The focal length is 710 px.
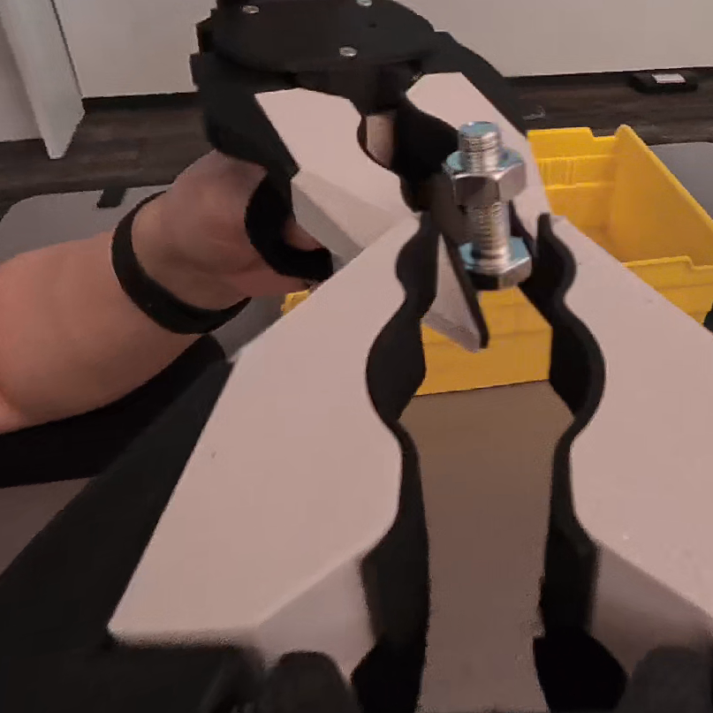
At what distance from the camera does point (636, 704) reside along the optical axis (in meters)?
0.057

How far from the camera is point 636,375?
0.285 ft

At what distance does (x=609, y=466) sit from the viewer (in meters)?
0.077

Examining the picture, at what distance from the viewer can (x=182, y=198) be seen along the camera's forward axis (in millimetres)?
299

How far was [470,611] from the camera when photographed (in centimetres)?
37.4

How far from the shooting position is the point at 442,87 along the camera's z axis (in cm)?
21.5

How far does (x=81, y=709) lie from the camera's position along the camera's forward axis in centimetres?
6.7

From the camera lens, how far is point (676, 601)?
0.064m
